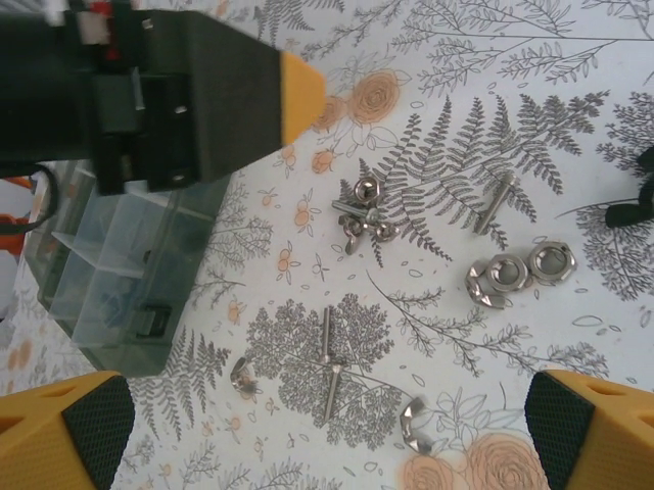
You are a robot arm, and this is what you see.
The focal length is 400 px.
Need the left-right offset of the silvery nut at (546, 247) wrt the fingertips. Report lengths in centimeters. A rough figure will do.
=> Right 10cm
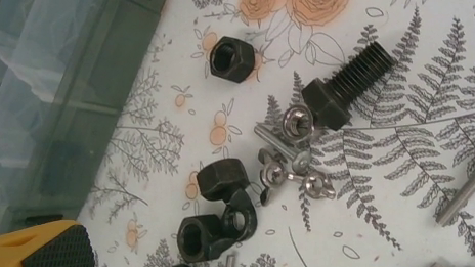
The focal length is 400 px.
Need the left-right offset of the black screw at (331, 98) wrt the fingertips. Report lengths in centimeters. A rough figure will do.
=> Right 2cm
